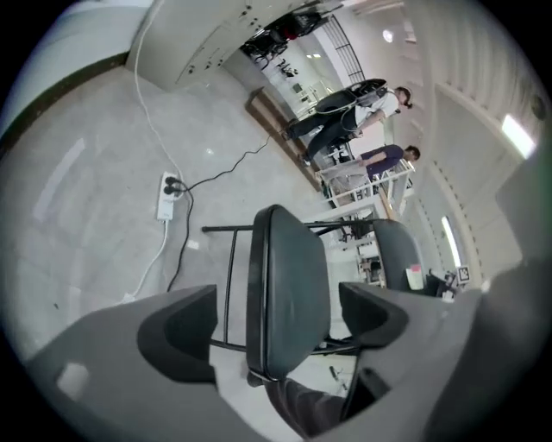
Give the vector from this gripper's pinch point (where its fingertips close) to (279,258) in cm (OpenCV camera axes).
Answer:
(-0.7, 1.6, 13.1)

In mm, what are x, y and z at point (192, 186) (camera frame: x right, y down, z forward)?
(-399, -165, 525)

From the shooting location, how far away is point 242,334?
1.685ft

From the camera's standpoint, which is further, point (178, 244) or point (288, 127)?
point (288, 127)

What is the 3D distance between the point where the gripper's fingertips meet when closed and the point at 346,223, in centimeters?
44.3

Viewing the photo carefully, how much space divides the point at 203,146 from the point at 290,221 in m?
0.691

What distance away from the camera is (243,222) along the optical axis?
2.392ft

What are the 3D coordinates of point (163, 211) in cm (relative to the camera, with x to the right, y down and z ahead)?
(-42.2, -3.6, 38.2)

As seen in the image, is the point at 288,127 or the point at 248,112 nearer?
the point at 248,112

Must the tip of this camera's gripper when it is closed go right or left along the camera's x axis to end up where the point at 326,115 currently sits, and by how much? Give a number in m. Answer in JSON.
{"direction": "right", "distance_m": 0.520}

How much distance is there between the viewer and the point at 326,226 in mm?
479

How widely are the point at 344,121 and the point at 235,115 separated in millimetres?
1135

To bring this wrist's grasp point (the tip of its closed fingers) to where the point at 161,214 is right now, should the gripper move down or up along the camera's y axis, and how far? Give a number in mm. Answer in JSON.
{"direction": "up", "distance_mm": 80}

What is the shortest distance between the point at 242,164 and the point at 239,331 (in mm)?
1005

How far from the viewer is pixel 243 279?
62.5cm

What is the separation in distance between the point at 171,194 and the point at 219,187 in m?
0.268

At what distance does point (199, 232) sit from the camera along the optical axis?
50.8cm

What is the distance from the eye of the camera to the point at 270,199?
1.018 meters

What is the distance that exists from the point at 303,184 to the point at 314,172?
0.599 metres

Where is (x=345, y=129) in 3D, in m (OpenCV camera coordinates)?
(0.738, -1.041, 1.188)

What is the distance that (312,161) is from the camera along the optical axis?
209.1 cm

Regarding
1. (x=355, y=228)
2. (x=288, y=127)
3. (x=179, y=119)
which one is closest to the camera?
(x=179, y=119)

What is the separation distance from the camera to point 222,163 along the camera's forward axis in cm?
70.5

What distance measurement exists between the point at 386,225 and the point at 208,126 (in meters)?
1.105

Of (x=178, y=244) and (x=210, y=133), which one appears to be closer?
(x=178, y=244)

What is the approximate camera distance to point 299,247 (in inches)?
12.53

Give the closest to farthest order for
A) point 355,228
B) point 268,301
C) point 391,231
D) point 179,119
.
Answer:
1. point 268,301
2. point 391,231
3. point 179,119
4. point 355,228
